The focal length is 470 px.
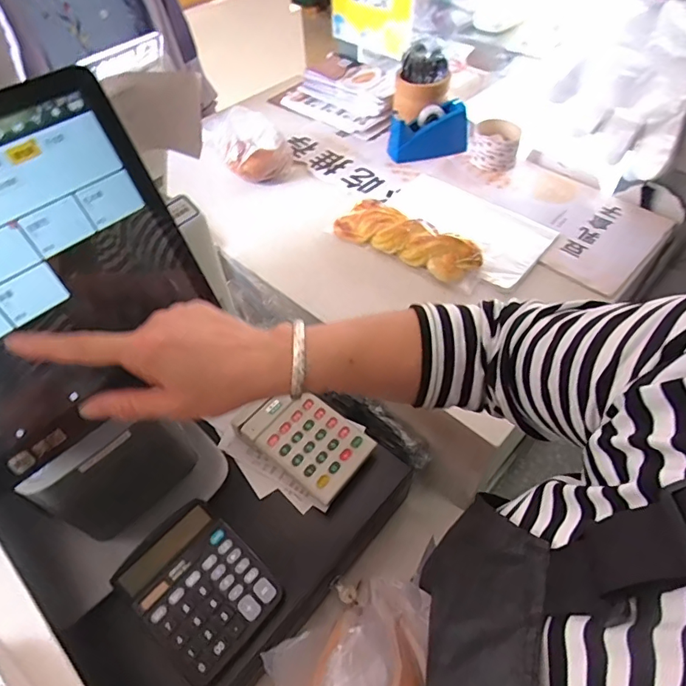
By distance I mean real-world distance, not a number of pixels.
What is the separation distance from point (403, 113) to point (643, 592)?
2.834 ft

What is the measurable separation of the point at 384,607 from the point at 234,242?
24.87 inches

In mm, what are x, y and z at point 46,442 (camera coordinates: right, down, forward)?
(-231, 78, 369)

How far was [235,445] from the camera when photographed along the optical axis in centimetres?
60.0

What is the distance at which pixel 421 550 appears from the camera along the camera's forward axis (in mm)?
648

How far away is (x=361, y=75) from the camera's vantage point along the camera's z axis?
0.98 meters

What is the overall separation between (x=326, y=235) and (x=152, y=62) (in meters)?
0.37

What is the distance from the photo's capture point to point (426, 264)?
67.2 centimetres

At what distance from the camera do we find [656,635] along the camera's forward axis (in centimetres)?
17.3

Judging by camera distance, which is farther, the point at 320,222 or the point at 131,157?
the point at 320,222

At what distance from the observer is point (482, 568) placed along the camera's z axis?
25.5cm

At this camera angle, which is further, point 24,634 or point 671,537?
point 24,634

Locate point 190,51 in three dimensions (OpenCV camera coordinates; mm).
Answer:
(-335, -637, 1038)

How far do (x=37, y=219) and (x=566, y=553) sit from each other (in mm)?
382

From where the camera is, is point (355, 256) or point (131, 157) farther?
point (355, 256)

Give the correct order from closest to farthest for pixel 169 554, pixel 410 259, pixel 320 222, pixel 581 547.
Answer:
pixel 581 547 < pixel 169 554 < pixel 410 259 < pixel 320 222

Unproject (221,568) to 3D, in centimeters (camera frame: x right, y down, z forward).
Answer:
(-13.0, 24.0, 50.5)

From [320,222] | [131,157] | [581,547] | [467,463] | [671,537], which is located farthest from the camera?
[320,222]

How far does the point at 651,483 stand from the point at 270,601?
41.8 cm

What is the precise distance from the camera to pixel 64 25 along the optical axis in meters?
0.76

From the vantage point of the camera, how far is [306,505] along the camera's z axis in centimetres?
56.9

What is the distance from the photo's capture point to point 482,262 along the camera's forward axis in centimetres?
68.0

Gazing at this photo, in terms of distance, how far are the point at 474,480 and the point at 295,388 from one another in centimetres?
35.7
